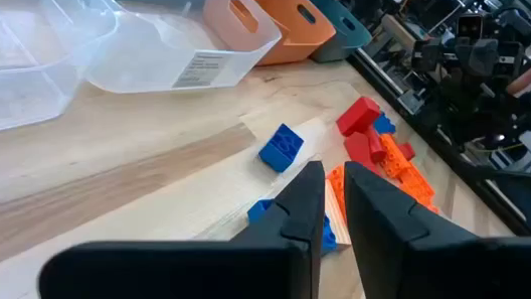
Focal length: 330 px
### If this image had been mistakenly mirrored left-to-right, on which side of the small red block seen at 362,113 would the blue block seen at 280,151 appear, right or left?
Right

### If something is placed just right of the blue block seen at 280,151 in the picture, is it on the side of the blue block seen at 280,151 that faces the small red block seen at 362,113?
Yes

